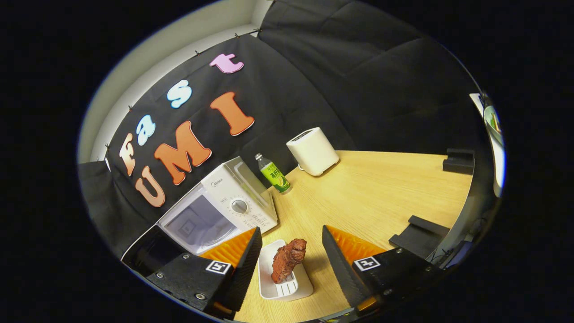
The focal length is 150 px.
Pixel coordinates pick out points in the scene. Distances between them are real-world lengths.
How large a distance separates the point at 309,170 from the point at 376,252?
45.7 cm

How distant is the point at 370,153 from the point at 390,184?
195 mm

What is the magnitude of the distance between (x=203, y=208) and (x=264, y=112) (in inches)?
26.01

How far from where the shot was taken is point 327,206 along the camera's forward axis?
0.342 m

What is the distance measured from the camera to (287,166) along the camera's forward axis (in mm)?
835

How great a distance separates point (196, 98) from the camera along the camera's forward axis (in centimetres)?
67.7

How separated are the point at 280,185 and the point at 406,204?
44.9 cm

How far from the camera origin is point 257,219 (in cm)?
35.2

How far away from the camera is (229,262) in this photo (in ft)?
0.229

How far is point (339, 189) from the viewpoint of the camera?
14.76 inches

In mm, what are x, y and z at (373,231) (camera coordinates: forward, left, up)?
(189, -145, -129)

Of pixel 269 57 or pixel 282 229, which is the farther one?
pixel 269 57

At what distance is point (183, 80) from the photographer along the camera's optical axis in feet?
2.067

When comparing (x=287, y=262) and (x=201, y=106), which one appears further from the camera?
(x=201, y=106)

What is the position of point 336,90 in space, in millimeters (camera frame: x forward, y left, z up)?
(720, -288, 503)

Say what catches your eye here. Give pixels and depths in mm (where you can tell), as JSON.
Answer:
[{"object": "white toaster", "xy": [313, 152], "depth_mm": 472}, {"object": "green bottle", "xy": [273, 175], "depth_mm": 548}, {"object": "white microwave", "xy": [224, 202], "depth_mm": 329}, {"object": "wooden table", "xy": [381, 188], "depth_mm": 266}, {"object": "small white tray", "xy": [287, 290]}]

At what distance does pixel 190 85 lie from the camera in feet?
2.138

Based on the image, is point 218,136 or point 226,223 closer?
point 226,223
